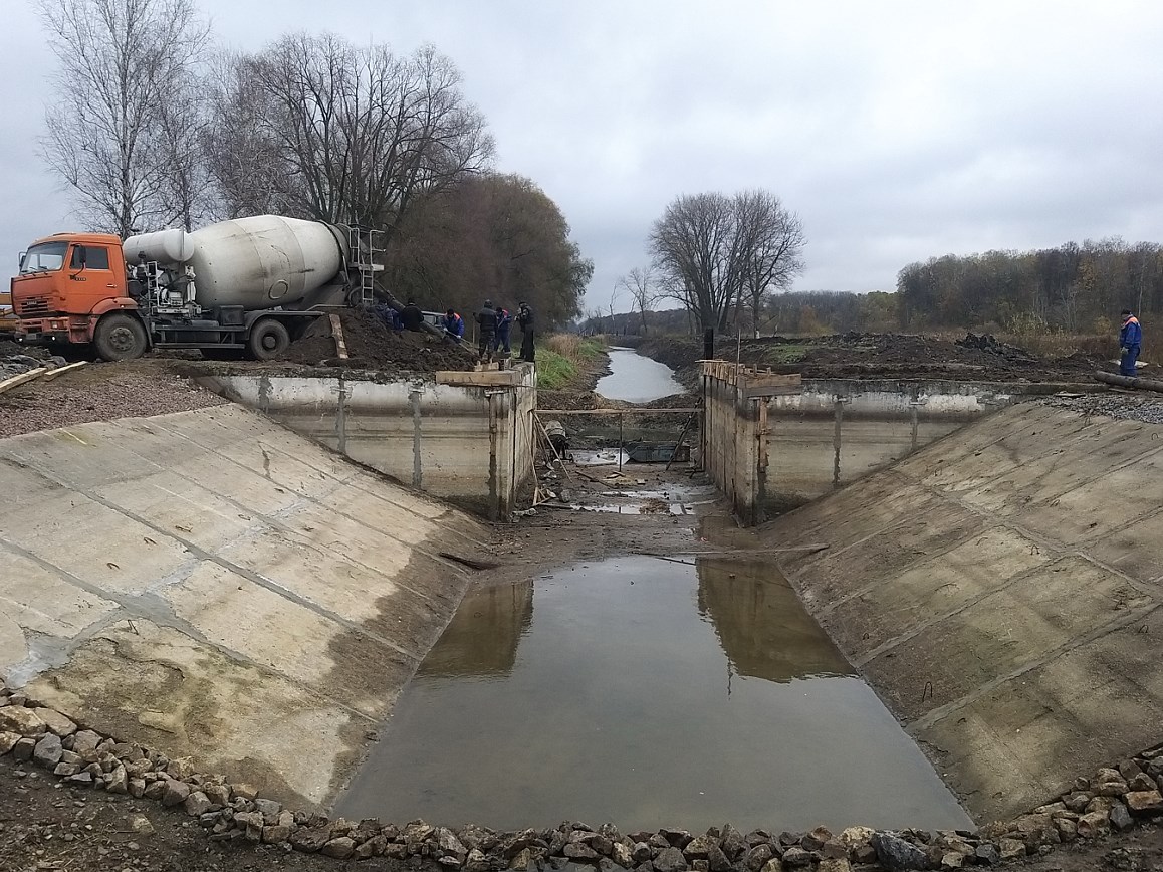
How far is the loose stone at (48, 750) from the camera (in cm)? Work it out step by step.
Opposite edges: (55, 734), (41, 766)
Real span ≈ 25.1 cm
Apparent span = sqrt((55 - 41)^2 + (766 - 734)^2) = 35 px
Focal length ≈ 830 px
Distance = focal length * real span / apparent span = 830 * 25.1 / 35 = 595.2 cm
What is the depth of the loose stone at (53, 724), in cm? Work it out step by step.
Opposite edges: (34, 709), (74, 733)
Real span ≈ 36.1 cm
Apparent span = sqrt((74 - 34)^2 + (733 - 709)^2) = 47 px
Distance = focal length * real span / apparent span = 830 * 36.1 / 47 = 637.5 cm
